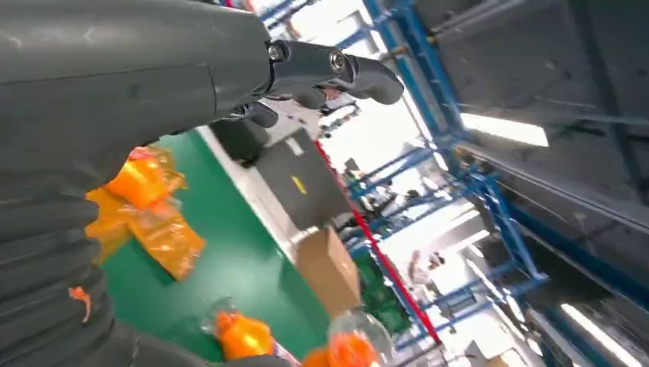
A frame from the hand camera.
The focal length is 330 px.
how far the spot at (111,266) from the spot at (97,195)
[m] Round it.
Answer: 0.11
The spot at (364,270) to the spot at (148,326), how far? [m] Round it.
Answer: 2.76
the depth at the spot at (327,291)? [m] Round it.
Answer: 1.02
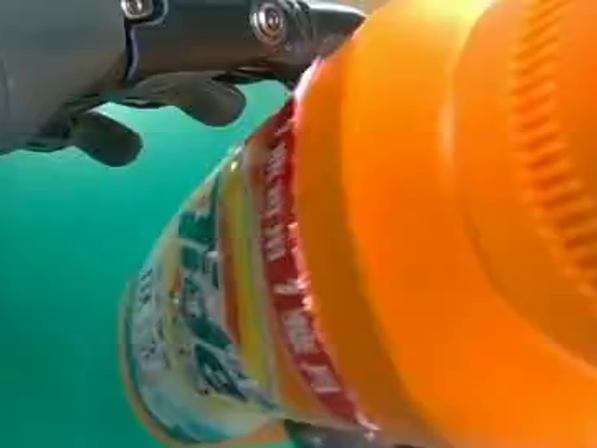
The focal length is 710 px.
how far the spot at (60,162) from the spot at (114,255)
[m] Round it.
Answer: 0.07
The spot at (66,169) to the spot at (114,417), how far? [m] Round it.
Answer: 0.16
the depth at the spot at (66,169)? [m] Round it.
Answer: 0.42
